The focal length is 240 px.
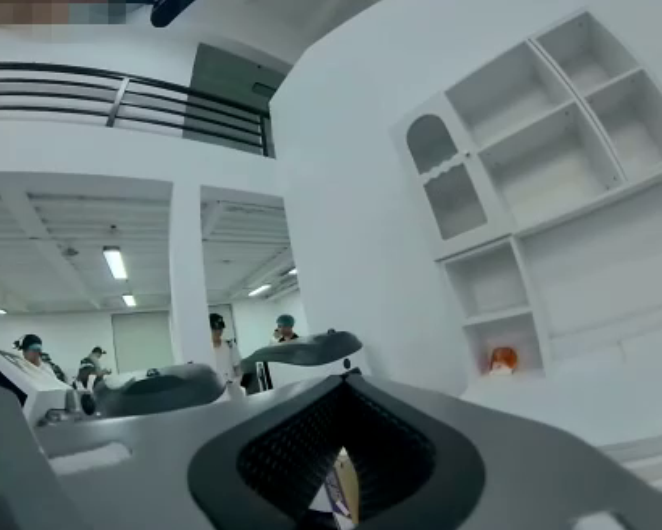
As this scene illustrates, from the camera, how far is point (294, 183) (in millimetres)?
2016

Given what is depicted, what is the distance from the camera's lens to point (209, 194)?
6.144 feet

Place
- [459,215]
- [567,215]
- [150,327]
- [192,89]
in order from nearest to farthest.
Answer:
[567,215]
[459,215]
[192,89]
[150,327]

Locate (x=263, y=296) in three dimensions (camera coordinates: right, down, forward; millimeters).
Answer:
(-1876, 878, 6723)

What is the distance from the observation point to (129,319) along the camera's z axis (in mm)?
5335

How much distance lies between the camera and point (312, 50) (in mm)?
1841

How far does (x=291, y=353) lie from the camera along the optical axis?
1090 mm

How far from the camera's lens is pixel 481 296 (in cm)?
92.1

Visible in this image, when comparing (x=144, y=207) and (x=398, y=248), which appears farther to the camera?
(x=144, y=207)

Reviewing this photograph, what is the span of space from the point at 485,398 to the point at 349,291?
1.012 meters

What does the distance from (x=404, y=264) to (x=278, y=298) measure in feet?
19.074

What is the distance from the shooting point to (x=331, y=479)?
68.0 centimetres

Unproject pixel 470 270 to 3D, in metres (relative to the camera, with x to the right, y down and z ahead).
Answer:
(0.604, 0.026, 0.958)

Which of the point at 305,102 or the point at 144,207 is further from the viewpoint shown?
the point at 144,207

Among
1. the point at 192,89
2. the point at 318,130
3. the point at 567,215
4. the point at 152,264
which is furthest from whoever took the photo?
the point at 152,264

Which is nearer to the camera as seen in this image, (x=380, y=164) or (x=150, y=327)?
(x=380, y=164)

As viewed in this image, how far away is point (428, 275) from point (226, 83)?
4712mm

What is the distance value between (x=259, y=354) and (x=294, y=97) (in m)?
2.206

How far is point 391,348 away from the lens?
127.7cm

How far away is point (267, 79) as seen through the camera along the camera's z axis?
4.012 meters

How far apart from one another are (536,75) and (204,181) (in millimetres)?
2122

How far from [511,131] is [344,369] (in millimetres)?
1173

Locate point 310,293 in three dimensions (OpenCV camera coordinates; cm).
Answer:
(-15.7, 21.8, 187.3)
